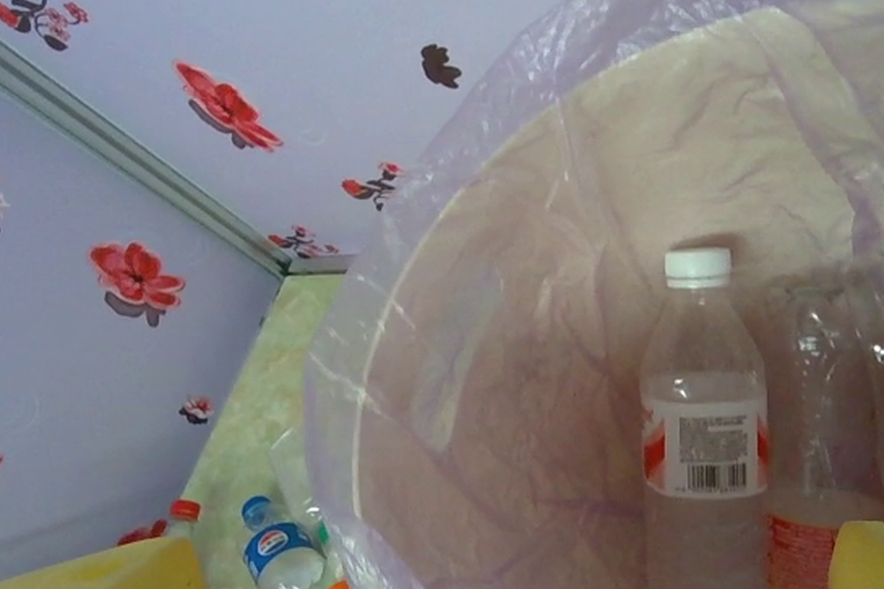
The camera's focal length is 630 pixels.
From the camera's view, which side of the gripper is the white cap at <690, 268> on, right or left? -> right
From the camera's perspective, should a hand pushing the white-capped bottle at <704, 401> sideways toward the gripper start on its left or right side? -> right
